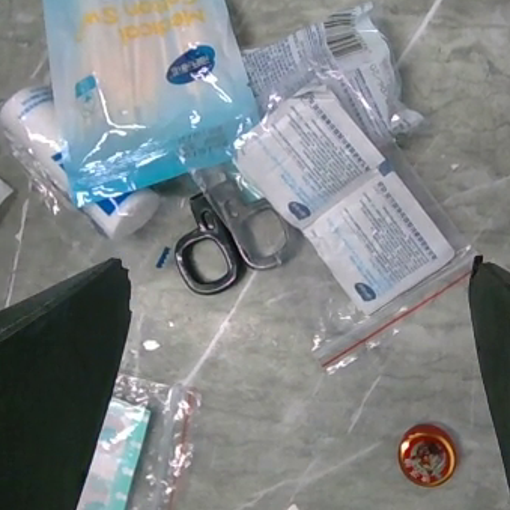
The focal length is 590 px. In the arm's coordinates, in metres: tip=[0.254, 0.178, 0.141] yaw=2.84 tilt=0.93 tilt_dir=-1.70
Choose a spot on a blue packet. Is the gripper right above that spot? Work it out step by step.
Blue packet: at (149, 78)
Where the gripper would land: (368, 249)
Gap right in the image ≈ -0.098 m
Gap up in the image ≈ 0.076 m
Image right, in the arm's axes = (cos(yaw), sin(yaw)) = (cos(2.84), sin(2.84)) = (-0.955, 0.297)
Image up, in the arm's axes = (-sin(yaw), cos(yaw)) = (-0.297, -0.955)
Move = gap right × image right + gap up × image up = -0.098 × (-0.955, 0.297) + 0.076 × (-0.297, -0.955) = (0.071, -0.102) m
New position = tip + move = (0.254, 0.178) + (0.071, -0.102) = (0.325, 0.076) m
Distance to move = √(0.071² + (-0.102)²) = 0.124 m
Lined up (within 0.02 m)? 0.124 ≥ 0.02, so no
